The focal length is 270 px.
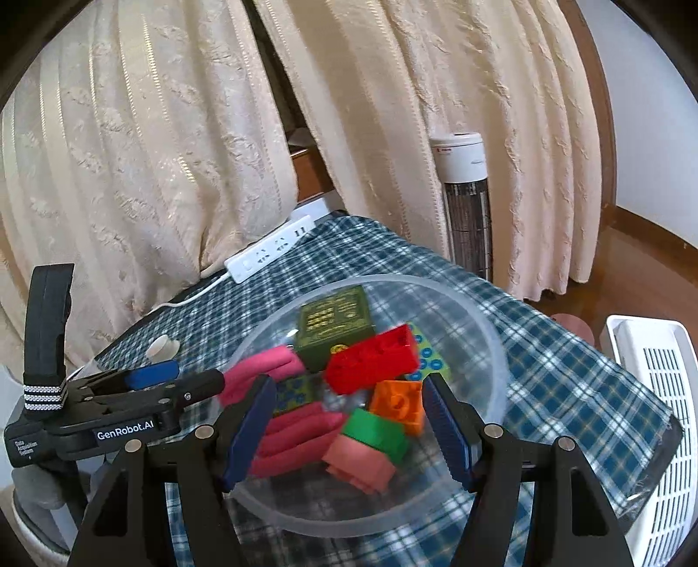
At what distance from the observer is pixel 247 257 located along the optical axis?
1.448 ft

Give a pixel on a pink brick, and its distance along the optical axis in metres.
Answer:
(358, 462), 0.127 metres

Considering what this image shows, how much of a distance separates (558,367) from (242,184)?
0.46 m

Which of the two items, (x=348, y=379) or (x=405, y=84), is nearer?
(x=348, y=379)

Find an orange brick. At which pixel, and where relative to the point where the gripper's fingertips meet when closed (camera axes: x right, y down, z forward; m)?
(399, 406), offset (0.029, 0.025, 0.029)

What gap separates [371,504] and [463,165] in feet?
1.80

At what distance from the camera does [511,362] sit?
0.560ft

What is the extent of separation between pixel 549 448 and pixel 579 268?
1.37 meters

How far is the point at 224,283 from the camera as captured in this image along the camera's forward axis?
47.4 cm

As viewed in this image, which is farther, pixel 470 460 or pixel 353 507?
pixel 353 507

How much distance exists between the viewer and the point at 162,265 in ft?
1.42

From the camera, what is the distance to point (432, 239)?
1.731ft

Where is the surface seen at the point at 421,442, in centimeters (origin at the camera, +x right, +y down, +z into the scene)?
(4.5, 8.7, 15.4)

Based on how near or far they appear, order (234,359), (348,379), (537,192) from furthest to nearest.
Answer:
(537,192)
(234,359)
(348,379)

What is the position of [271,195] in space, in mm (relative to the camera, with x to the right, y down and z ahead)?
(-132, -185, 405)

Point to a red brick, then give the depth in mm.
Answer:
[371, 362], 169 mm

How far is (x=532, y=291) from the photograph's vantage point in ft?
3.21

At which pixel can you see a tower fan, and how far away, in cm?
(467, 210), 52.8 cm

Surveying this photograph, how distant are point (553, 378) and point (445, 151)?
1.503 ft

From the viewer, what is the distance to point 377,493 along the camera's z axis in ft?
0.44

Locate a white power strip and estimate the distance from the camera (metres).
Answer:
[275,249], 0.469 metres

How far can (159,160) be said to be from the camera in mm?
342

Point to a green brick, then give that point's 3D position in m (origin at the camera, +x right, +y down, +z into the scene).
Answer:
(378, 432), at (0.015, 0.069, 0.138)
